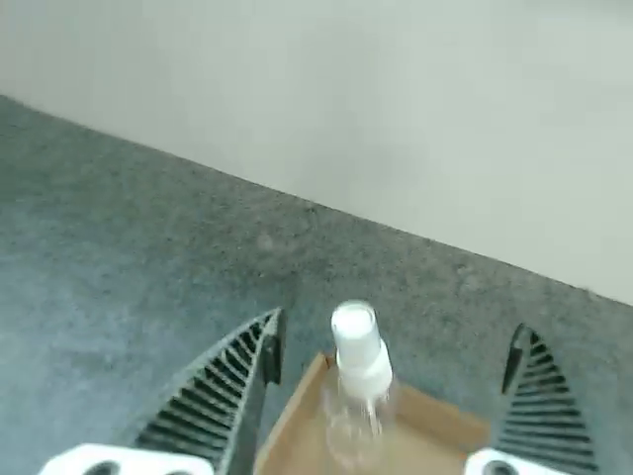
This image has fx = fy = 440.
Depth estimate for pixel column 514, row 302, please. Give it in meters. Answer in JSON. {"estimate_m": 0.342}
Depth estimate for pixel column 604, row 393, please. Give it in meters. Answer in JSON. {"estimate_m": 0.299}
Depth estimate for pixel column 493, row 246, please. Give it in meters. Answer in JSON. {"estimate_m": 0.357}
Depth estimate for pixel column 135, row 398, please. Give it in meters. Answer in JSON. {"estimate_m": 0.302}
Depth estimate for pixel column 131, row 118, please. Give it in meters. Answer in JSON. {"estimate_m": 0.441}
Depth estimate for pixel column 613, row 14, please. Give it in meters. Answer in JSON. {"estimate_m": 0.213}
